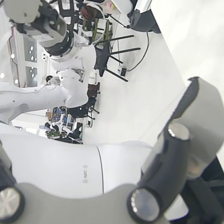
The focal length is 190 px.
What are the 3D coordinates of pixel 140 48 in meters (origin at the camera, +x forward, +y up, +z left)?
(2.484, 0.905, -0.393)

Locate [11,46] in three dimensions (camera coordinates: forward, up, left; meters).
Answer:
(5.015, 2.095, 3.161)

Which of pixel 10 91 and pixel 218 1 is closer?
pixel 218 1

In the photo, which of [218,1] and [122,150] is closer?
[218,1]

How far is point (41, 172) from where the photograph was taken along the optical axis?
1.350 ft

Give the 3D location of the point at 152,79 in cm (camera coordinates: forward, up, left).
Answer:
(212.3, 39.6, -45.1)

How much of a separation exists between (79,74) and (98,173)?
0.24 m

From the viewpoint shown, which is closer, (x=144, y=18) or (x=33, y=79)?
(x=144, y=18)

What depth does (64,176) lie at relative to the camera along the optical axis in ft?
1.41

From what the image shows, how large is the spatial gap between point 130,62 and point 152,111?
1.04m

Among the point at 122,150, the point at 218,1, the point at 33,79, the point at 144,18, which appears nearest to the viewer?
the point at 218,1

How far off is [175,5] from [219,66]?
0.709 ft

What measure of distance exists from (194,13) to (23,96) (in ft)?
1.66

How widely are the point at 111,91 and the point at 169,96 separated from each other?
2.00 m

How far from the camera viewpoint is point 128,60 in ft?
9.49

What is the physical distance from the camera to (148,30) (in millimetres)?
1762

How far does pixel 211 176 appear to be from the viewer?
78.6cm

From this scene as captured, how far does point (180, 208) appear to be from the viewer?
46.8 centimetres

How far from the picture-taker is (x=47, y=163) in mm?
433

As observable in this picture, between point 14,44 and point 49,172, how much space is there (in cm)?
586.4

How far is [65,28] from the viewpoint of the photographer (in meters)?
0.27

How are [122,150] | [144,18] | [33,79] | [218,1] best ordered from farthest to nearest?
[33,79]
[144,18]
[122,150]
[218,1]

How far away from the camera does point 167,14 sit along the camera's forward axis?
440 millimetres
